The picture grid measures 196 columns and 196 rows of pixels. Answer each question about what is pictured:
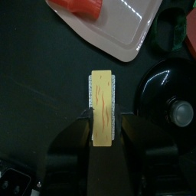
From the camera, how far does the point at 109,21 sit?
0.589 ft

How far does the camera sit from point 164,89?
0.584 ft

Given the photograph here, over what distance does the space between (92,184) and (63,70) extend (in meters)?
0.152

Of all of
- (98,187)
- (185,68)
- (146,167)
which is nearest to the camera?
(146,167)

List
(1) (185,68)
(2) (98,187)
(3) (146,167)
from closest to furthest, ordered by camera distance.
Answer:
(3) (146,167) → (1) (185,68) → (2) (98,187)

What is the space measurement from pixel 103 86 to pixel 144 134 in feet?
0.259

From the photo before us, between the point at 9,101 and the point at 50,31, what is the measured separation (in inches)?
4.32

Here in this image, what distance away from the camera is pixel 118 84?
0.187 metres

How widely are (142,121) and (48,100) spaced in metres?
0.150

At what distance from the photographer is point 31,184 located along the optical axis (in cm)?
19.6

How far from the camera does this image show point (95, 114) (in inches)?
6.04

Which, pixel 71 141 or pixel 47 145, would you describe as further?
pixel 47 145

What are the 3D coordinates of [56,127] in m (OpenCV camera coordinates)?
(-0.068, 0.037, 0.196)

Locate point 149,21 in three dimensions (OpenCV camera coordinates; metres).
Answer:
(0.074, -0.082, 0.173)

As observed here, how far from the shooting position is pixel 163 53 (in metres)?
0.173

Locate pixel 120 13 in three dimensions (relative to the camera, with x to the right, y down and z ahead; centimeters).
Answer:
(3.3, -9.4, 17.8)

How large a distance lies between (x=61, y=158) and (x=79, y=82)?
126 mm

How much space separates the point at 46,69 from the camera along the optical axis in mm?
189

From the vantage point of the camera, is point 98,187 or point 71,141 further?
point 98,187

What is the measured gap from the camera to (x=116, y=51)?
0.177 m

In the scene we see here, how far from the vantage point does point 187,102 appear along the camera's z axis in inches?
6.35

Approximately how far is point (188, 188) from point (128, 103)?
13.0cm
